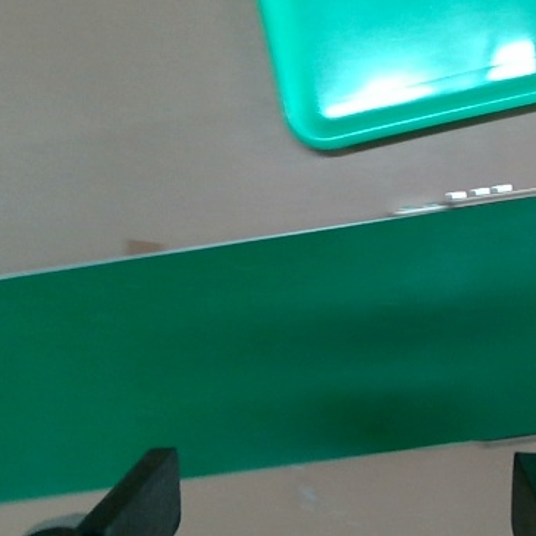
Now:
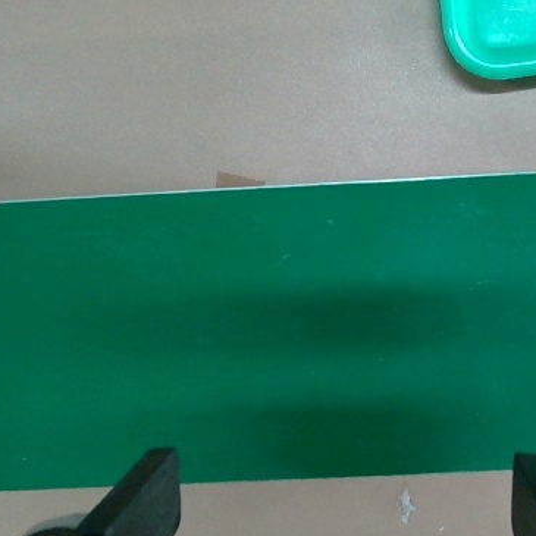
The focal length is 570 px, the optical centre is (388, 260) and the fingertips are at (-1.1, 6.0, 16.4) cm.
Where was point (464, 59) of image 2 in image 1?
[302, 136]
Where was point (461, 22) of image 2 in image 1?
[297, 106]
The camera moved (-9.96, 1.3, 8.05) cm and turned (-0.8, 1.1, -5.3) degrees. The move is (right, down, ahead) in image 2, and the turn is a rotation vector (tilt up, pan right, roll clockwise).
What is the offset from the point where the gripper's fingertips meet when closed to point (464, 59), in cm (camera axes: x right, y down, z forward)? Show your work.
Same point in image 1: (302, 136)
Lens distortion: small
Corrected for the turn = (302, 136) rotated by (0.8, -1.1, 5.3) degrees = (303, 119)
Shift in x = 303 − 464 = -161 px
Pixels from centre = 303 − 388 = -85 px
Depth = (focal length × move right − pixels from centre × move ahead) / shift = (570 × (-9.96) − (-85) × 8.05) / (-161) = (-5677.2 − (-684.25)) / (-161) = -4992.95 / (-161) = 31.0 cm
Right of the camera = (x − centre x) × depth / focal length = (464 − 388) × 31.0 / 570 = 4.1 cm
Down from the camera = (y − centre y) × depth / focal length = (59 − 260) × 31.0 / 570 = -10.9 cm
From the fingertips = (right, down, depth) − fingertips = (4.1, -10.9, 31.0) − (-1.1, 6.0, 16.4) = (5.2, -16.9, 14.6) cm
Between the fingers? no
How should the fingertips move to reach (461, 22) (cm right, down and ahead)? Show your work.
Same point in image 1: (297, 106)
Lens distortion: small
Corrected for the turn = (297, 106) rotated by (0.8, -1.1, 5.3) degrees = (300, 89)
Shift in x = 300 − 461 = -161 px
Pixels from centre = 300 − 388 = -88 px
Depth = (focal length × move right − pixels from centre × move ahead) / shift = (570 × (-9.96) − (-88) × 8.05) / (-161) = (-5677.2 − (-708.4)) / (-161) = -4968.8 / (-161) = 30.9 cm
Right of the camera = (x − centre x) × depth / focal length = (461 − 388) × 30.9 / 570 = 4.0 cm
Down from the camera = (y − centre y) × depth / focal length = (22 − 260) × 30.9 / 570 = -12.9 cm
From the fingertips = (right, down, depth) − fingertips = (4.0, -12.9, 30.9) − (-1.1, 6.0, 16.4) = (5.1, -18.9, 14.5) cm
Between the fingers? no
